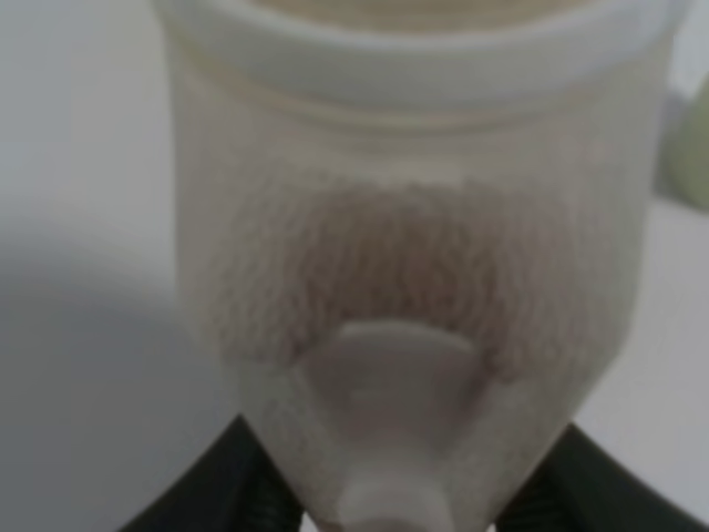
Between point (692,149) and point (79,274), which is nearer the lens?
Answer: point (79,274)
Farther one, point (63,114) or point (167,435)?
Answer: point (63,114)
How far into the scene is point (696,416), counting from the camera? I need it in centimeters. Leave out the unit.
Answer: 21.9
